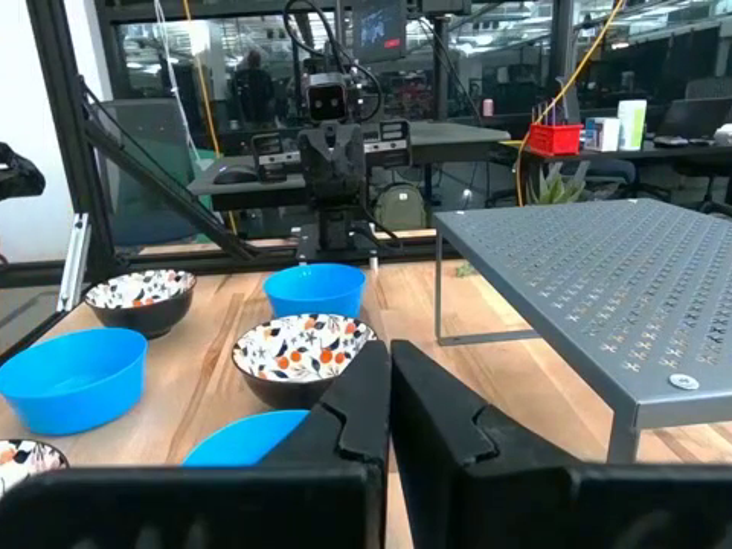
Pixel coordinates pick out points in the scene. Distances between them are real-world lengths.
**Distance of pixel [200, 366] relative to pixel [481, 366]?**
approx 27.6 cm

**Distance of pixel [476, 139] relative to pixel [290, 166]?**
approx 76.1 cm

**Distance of pixel [685, 340] relative to pixel [546, 125]?**
approx 223.6 cm

**Could you estimate how far pixel [476, 139] is from the camera?**
Around 122.3 cm.

**Say the depth of pixel [685, 340].**
Around 22.3 cm.

**Are the camera and pixel [200, 366] more than 99 cm apart?**
no

**If I'm looking through this camera, how far away is pixel [481, 366]?**
It's about 47.2 cm away.

**Please report the distance between the lens and pixel [290, 166].**
Depth: 58.3 cm.

